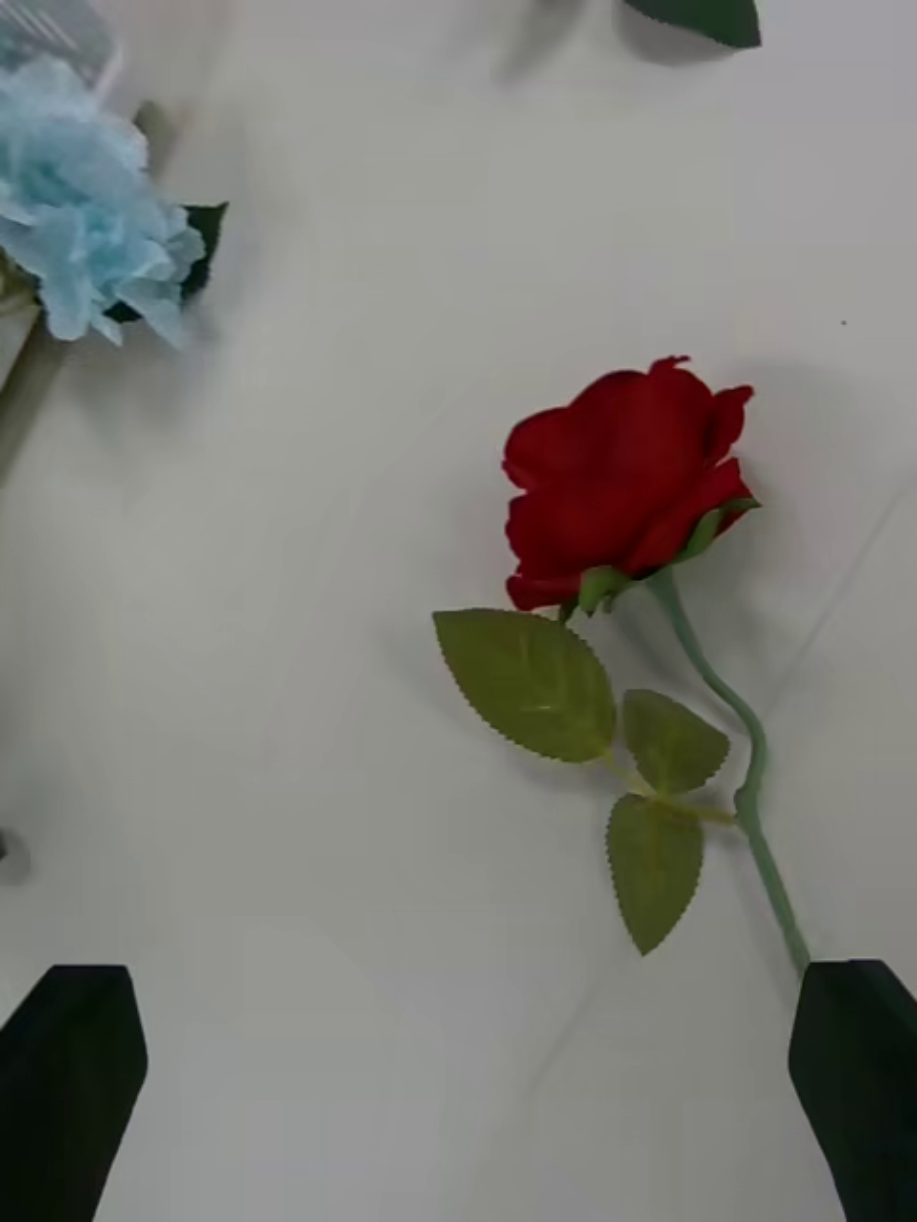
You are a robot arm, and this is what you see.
If you extend the line from the blue flower at (75, 197) through the broad green leaf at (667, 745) beyond the broad green leaf, does it keep heading right or left horizontally?
right

To guide a person at the camera from the blue flower at (75, 197) to the broad green leaf, do I say go left or right?
right

Raising the minimum range of a depth filter until one of the broad green leaf or the blue flower at (75, 197) is dropped, which goes first?
the broad green leaf

